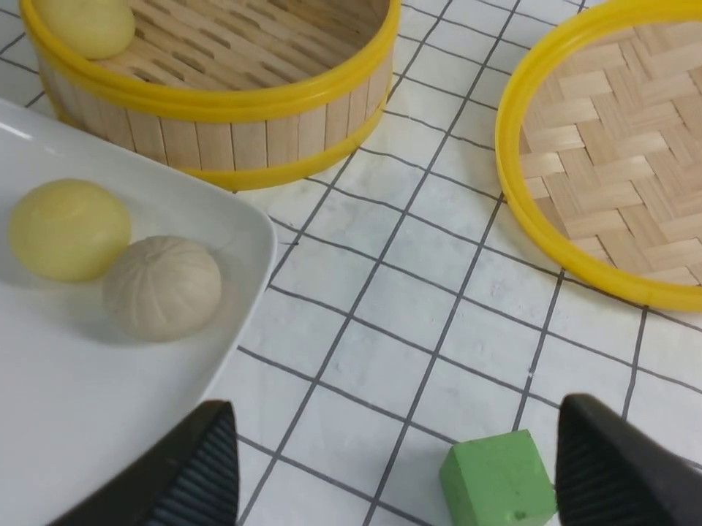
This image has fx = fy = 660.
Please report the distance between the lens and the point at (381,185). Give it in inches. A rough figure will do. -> roughly 16 in
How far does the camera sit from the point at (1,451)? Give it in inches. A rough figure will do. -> roughly 11 in
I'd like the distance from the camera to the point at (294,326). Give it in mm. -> roughly 339 mm
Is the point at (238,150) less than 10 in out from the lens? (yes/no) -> no
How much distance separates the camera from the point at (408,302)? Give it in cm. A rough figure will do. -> roughly 35 cm
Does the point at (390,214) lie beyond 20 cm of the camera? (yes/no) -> yes
